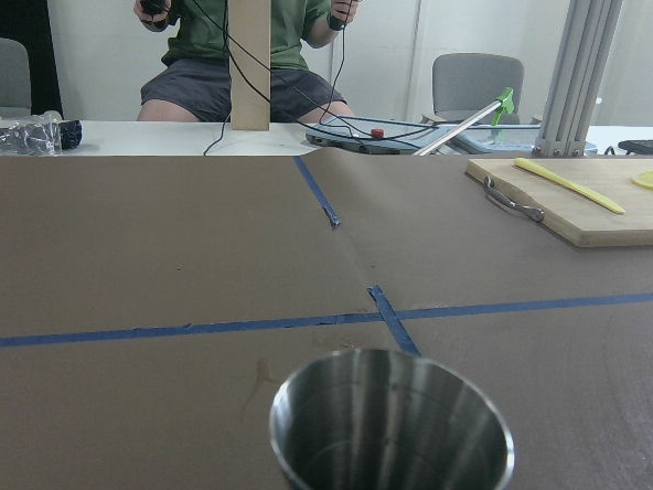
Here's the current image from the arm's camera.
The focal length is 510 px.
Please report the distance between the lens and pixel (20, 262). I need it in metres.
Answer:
Roughly 0.389 m
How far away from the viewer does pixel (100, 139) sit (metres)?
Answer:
Roughly 1.110 m
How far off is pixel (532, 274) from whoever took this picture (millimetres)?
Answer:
Roughly 423 mm
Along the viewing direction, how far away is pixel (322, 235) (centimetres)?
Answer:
Roughly 46.7 cm
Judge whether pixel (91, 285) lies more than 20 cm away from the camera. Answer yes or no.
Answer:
Yes
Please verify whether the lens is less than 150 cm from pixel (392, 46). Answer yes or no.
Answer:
No
